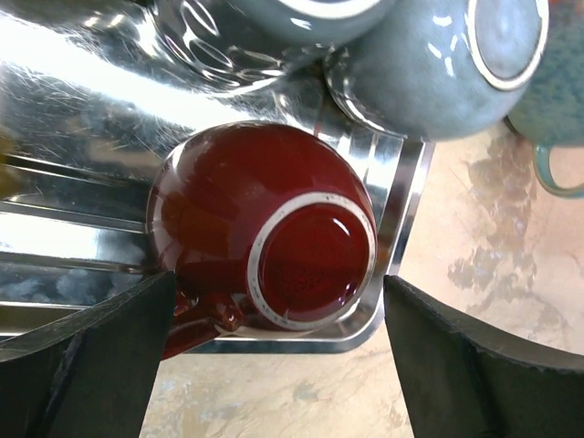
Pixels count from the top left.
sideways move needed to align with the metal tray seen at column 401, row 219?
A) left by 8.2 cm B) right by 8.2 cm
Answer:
B)
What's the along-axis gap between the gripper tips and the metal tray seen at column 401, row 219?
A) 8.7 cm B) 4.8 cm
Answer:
A)
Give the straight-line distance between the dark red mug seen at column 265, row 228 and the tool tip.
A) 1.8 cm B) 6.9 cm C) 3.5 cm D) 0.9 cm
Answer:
C)
